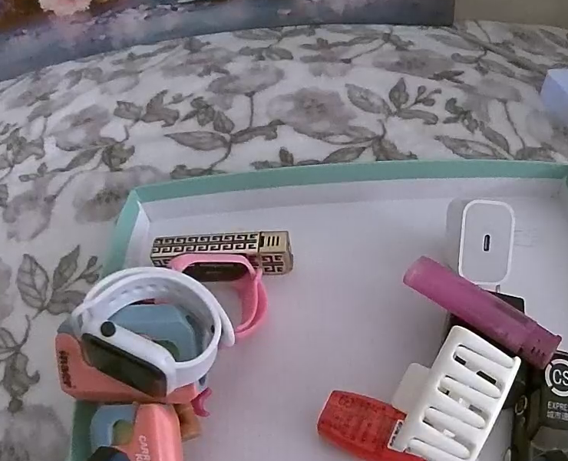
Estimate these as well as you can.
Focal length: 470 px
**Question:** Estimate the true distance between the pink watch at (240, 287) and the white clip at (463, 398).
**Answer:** 14.3 cm.

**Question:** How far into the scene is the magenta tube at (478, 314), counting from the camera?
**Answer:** 19.7 cm.

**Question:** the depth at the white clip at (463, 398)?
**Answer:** 15.3 cm.

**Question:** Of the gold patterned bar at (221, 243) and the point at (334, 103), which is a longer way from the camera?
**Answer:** The point at (334, 103).

